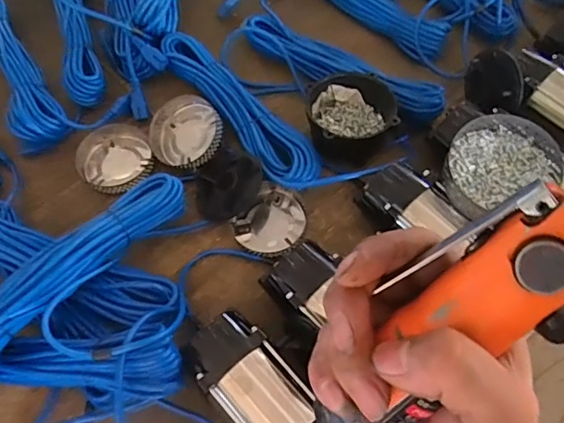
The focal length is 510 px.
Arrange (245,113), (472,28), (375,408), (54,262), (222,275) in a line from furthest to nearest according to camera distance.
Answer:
(472,28) > (245,113) > (222,275) > (54,262) > (375,408)

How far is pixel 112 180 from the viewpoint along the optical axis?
762 millimetres

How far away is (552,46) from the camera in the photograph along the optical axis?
2.544ft

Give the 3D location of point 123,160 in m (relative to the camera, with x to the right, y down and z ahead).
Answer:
(-0.241, -0.078, 0.790)

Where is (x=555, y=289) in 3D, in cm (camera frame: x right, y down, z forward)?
(9.1, 2.6, 16.5)

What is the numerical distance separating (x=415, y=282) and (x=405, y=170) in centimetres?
46.6

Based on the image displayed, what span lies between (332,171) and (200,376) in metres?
0.359

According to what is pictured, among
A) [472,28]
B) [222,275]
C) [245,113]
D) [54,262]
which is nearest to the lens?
[54,262]

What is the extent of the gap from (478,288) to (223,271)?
535 millimetres

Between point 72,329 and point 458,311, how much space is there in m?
0.565

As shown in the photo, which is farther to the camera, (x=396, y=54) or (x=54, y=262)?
(x=396, y=54)

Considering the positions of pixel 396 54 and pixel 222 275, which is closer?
pixel 222 275

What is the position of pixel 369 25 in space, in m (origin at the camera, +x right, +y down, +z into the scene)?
(0.157, -0.334, 0.910)

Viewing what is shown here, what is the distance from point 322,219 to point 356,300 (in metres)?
0.525

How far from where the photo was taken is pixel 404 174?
2.140 ft

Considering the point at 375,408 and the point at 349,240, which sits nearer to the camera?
the point at 375,408

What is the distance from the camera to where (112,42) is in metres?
0.858

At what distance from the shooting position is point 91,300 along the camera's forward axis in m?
0.636

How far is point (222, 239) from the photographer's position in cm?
71.3

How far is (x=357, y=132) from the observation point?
76.1 centimetres

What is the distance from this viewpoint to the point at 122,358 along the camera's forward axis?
540 millimetres

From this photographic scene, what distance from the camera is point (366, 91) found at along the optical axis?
771 mm

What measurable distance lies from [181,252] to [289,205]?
16.6 cm
